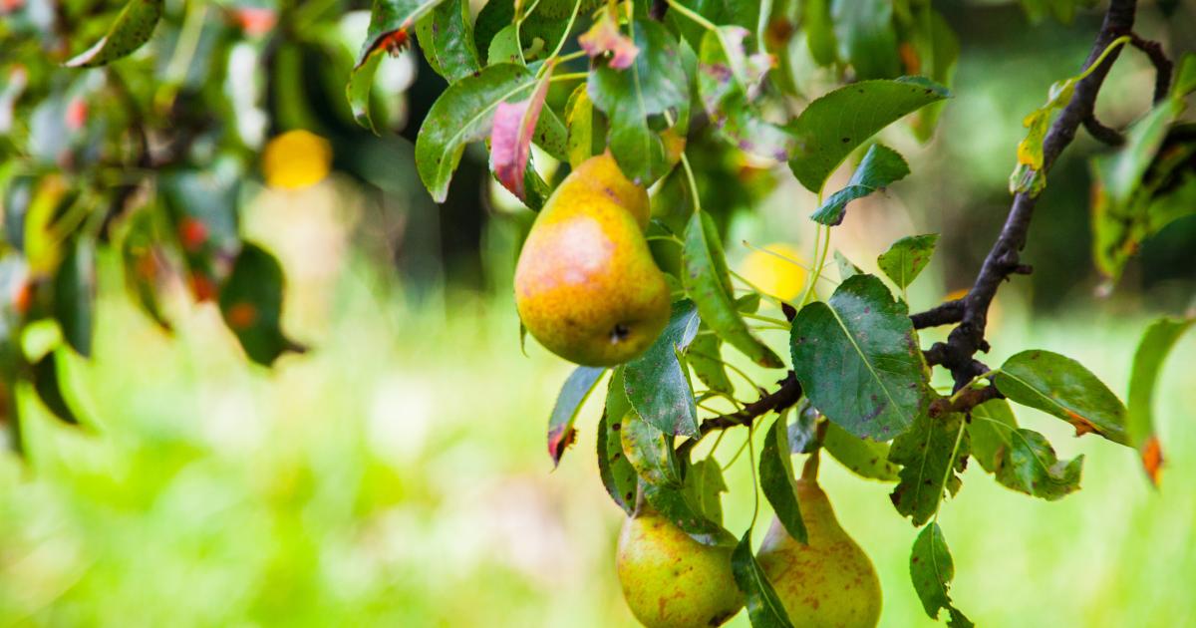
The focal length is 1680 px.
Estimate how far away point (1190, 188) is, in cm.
81.2
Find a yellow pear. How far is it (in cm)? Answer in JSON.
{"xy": [591, 270], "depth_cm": 62.9}
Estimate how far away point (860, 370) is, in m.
0.702
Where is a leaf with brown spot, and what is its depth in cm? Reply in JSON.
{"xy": [1063, 393], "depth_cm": 73.6}
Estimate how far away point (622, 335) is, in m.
0.635
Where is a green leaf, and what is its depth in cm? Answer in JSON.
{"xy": [861, 359], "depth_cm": 70.3}
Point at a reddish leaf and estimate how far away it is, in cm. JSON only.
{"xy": [515, 137], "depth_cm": 63.8}
